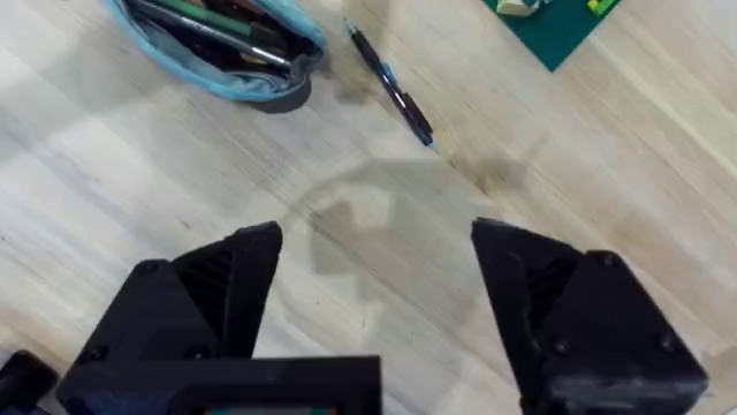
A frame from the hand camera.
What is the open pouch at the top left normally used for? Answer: Holding pens and pencils
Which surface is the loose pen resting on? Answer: On the pale wooden surface
Give me the depth of the spot at pixel (39, 248). Answer in inches. A rough figure will do. Answer in JSON. Answer: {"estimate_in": 16}
Estimate how far from the lens the spot at pixel (531, 158) is. Answer in inches. A rough figure will do. Answer in JSON. Answer: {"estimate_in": 17}
For the log: distance between the spot at pixel (103, 37) and the pen at (392, 84)? Answer in inches. A rough figure will do. Answer in JSON. Answer: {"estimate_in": 11}
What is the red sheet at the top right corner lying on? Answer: The sheet is green, not red; it lies on the wooden surface.
Work out how far the pen at (392, 84) is from the camera's viewpoint. Answer in inches. A rough figure will do. Answer in JSON. Answer: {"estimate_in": 16}
